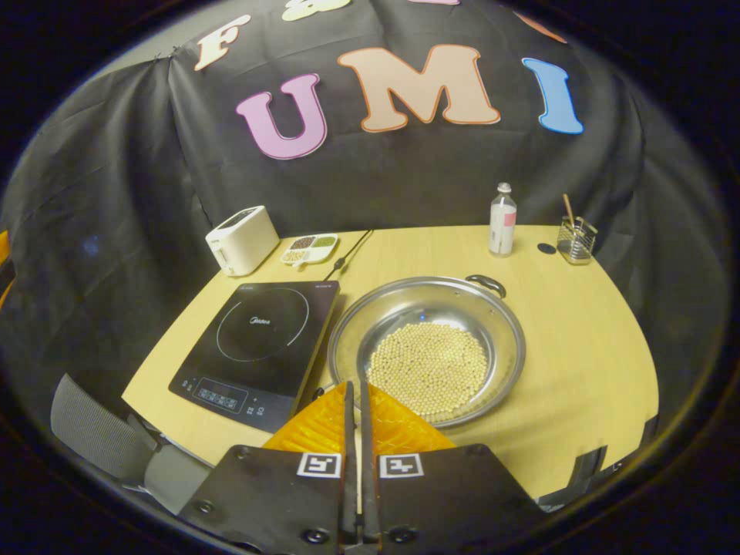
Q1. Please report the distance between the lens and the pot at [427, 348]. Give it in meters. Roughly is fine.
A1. 0.38 meters

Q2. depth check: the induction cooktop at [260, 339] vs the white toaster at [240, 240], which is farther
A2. The white toaster

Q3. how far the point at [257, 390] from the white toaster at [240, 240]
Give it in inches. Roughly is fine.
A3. 19 inches

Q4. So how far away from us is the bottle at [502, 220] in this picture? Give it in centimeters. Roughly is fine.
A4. 49 centimeters

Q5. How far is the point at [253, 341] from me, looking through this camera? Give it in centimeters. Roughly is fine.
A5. 38 centimeters

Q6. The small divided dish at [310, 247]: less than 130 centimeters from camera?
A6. Yes

